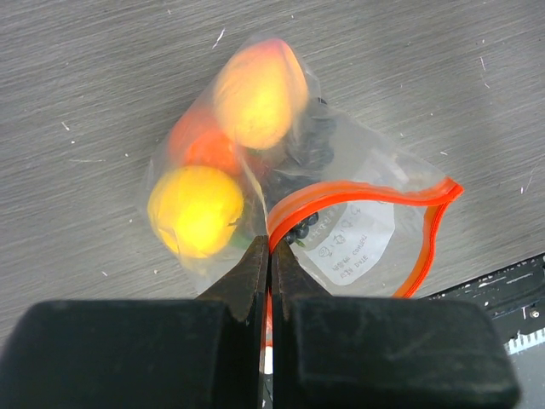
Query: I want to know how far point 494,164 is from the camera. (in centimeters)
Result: approx. 42.1 centimeters
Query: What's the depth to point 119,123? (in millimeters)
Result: approx. 356 millimeters
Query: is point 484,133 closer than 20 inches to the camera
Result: yes
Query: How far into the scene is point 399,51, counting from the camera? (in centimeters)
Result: approx. 38.2 centimeters
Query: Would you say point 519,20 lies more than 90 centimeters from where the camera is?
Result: no
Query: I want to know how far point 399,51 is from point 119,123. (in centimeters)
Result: approx. 32.4 centimeters
